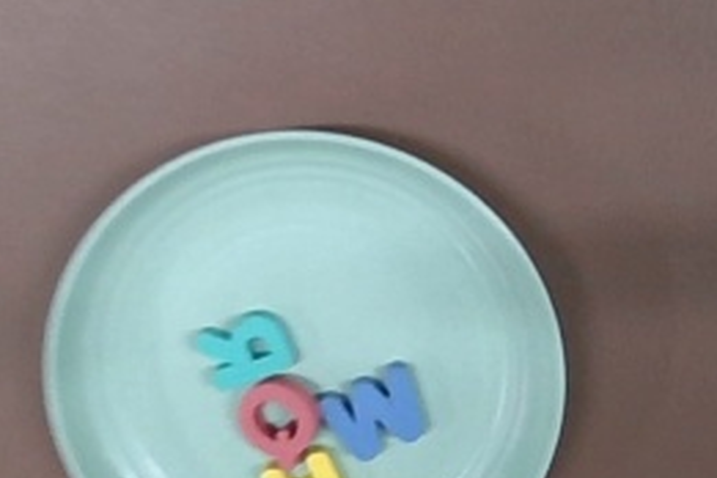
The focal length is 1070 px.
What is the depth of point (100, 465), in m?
0.428
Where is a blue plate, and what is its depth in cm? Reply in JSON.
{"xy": [320, 229], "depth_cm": 41.6}
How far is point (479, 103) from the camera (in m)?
0.403
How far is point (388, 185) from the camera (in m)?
0.405
